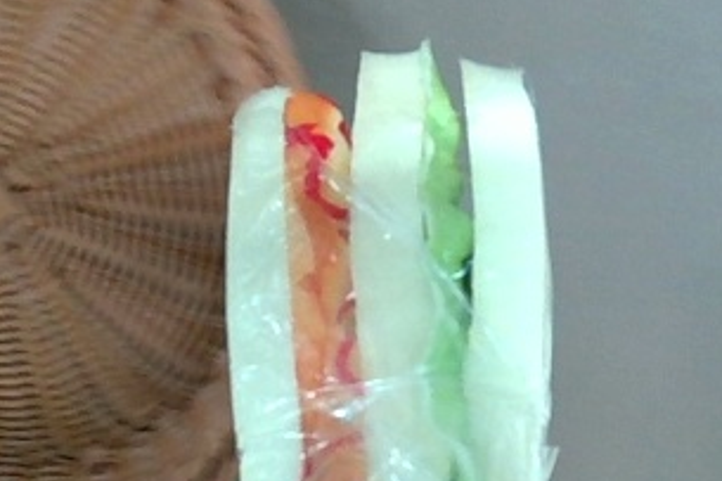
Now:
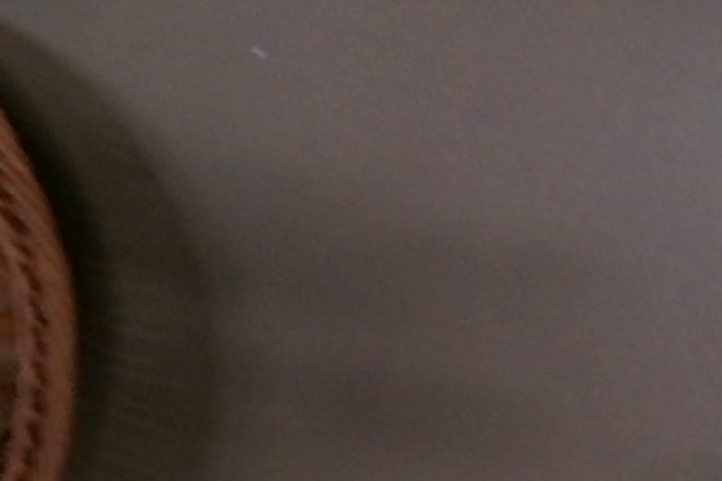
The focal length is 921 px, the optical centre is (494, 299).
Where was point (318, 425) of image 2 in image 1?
hidden
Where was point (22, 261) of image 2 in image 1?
hidden
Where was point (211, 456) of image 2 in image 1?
hidden
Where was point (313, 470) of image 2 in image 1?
hidden
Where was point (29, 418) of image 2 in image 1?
hidden
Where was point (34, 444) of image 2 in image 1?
hidden
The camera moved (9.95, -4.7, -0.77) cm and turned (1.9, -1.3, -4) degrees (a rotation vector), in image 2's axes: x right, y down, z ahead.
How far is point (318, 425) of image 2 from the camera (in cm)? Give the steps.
In image 1: hidden, so can't triangulate
Estimated depth ≈ 37.1 cm
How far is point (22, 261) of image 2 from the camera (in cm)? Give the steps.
In image 1: hidden, so can't triangulate
Estimated depth ≈ 31.2 cm
